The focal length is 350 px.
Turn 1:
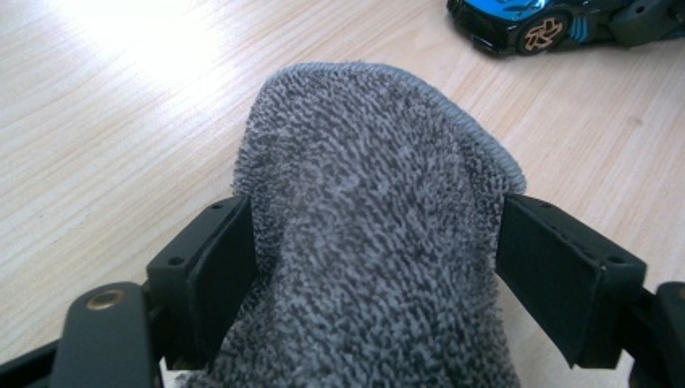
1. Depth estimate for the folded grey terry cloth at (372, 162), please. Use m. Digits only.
0.086
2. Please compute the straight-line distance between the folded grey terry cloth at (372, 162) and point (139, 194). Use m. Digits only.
0.106
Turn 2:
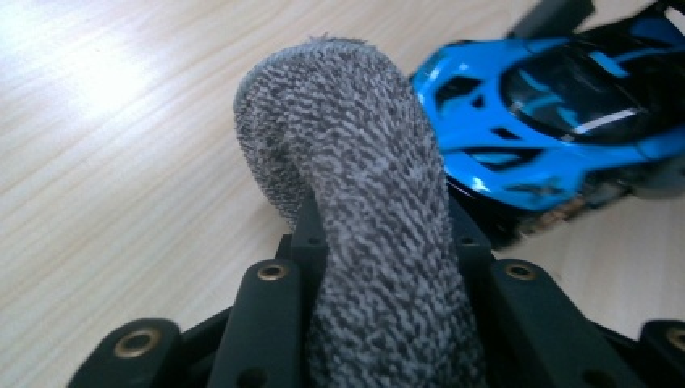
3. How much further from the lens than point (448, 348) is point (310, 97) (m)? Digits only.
0.026
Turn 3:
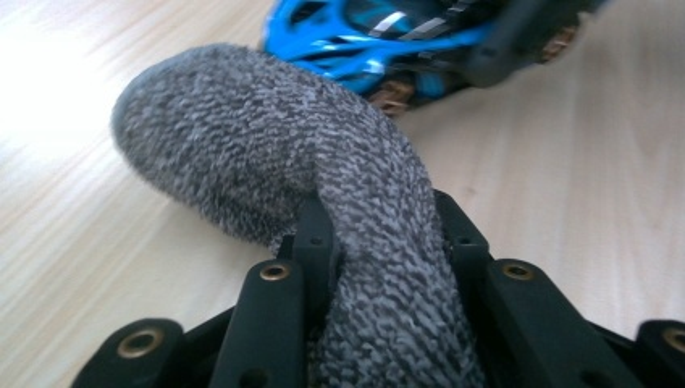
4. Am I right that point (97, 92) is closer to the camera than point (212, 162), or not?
No.
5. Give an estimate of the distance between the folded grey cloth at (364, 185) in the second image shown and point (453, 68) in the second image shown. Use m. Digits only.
0.065
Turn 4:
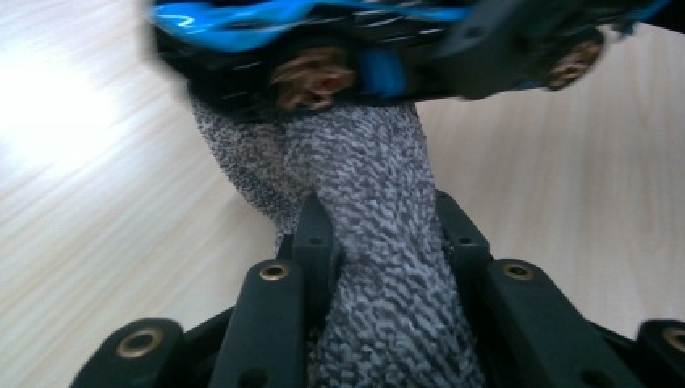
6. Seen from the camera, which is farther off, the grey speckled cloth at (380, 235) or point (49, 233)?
point (49, 233)
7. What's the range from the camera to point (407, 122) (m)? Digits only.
0.088
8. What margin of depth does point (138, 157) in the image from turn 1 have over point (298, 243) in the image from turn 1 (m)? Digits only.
0.072
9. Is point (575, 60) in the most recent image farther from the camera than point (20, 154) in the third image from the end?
No.
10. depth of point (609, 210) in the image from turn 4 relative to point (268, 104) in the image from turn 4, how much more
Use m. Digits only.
0.124
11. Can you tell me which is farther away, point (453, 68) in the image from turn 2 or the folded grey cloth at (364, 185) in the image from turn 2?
point (453, 68) in the image from turn 2
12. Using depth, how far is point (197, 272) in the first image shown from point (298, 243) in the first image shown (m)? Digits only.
0.022
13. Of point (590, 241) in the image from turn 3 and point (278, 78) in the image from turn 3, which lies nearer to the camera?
point (278, 78) in the image from turn 3
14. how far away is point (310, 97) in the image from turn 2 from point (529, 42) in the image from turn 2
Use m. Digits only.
0.095
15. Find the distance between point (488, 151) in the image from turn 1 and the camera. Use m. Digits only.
0.105
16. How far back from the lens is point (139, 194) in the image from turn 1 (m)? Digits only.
0.142
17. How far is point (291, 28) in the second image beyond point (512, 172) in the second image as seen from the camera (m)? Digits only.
0.137
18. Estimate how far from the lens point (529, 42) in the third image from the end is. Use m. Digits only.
0.132
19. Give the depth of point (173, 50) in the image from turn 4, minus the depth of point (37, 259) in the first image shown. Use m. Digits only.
-0.062
